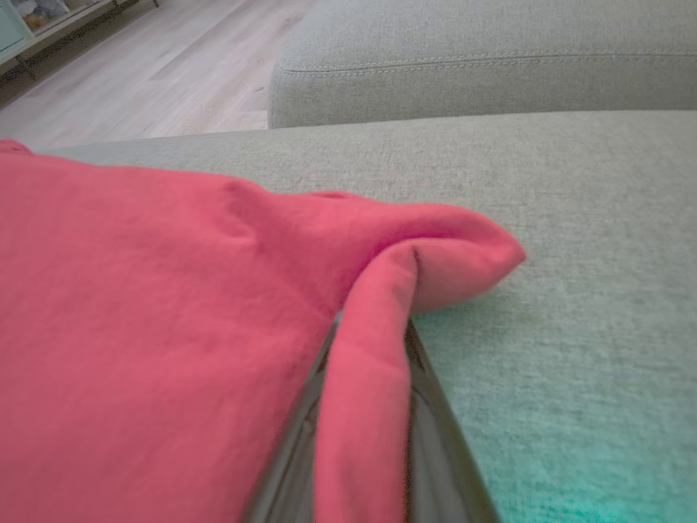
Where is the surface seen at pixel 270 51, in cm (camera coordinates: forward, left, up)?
(143.2, 29.5, 79.7)

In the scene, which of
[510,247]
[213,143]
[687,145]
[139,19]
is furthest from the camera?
[139,19]

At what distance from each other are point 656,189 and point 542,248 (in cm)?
5.8

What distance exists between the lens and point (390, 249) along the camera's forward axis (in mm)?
91

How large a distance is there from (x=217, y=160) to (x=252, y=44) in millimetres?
1576

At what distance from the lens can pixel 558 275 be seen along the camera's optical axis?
0.107 m

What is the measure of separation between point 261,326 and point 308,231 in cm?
2.9

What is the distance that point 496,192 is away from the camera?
0.143 meters

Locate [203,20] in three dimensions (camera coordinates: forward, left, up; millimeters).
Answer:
(1929, 736, 1225)

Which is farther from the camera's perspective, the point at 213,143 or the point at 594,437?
the point at 213,143

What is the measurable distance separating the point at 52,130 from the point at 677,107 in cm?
174.0

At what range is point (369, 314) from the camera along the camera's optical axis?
7.8 cm

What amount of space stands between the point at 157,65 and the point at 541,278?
188.9 cm

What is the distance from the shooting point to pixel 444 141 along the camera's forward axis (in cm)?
18.6

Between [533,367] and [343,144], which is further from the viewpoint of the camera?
[343,144]

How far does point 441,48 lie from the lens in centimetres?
35.0

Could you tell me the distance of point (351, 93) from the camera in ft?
1.243

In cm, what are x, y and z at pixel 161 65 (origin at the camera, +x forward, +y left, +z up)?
(156.9, 77.4, 81.0)

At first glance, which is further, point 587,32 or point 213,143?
point 587,32

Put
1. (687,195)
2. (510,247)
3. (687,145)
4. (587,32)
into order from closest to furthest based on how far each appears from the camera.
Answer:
(510,247)
(687,195)
(687,145)
(587,32)

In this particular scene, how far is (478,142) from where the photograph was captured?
0.587 ft

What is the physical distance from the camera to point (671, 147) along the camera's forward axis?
15.2 centimetres

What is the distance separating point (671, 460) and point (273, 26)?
1945mm
